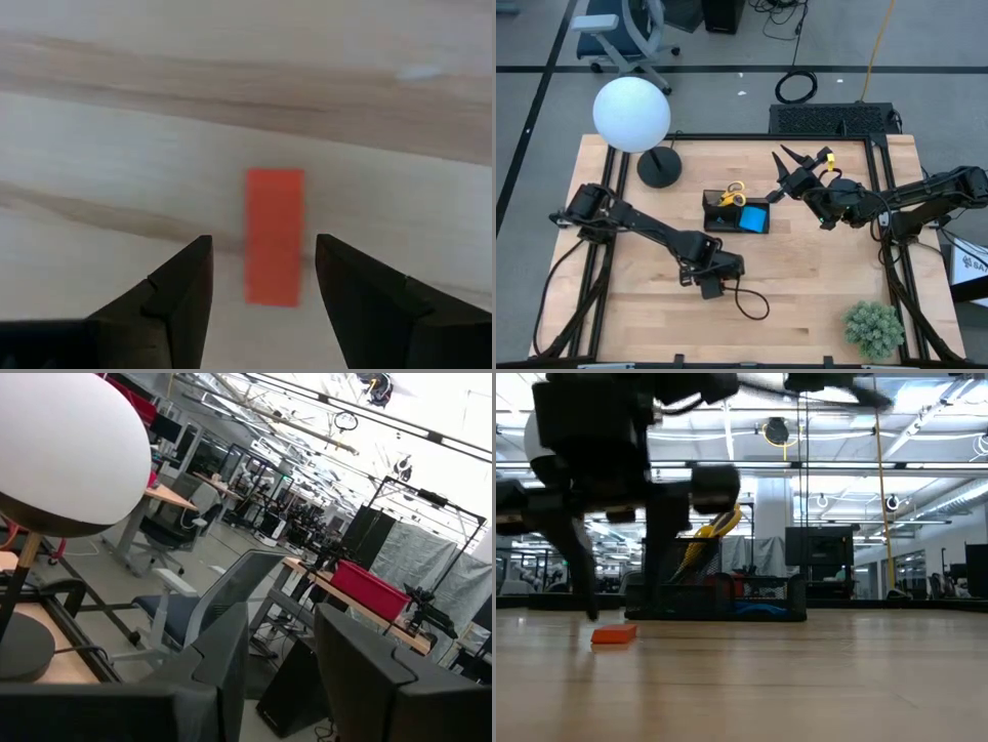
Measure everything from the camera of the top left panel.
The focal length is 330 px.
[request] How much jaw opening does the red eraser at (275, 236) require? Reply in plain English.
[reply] Maybe 2.1 cm.
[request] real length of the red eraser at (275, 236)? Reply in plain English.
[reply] About 5.4 cm, I think.
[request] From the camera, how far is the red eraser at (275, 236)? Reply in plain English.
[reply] Looks like 12.7 cm.
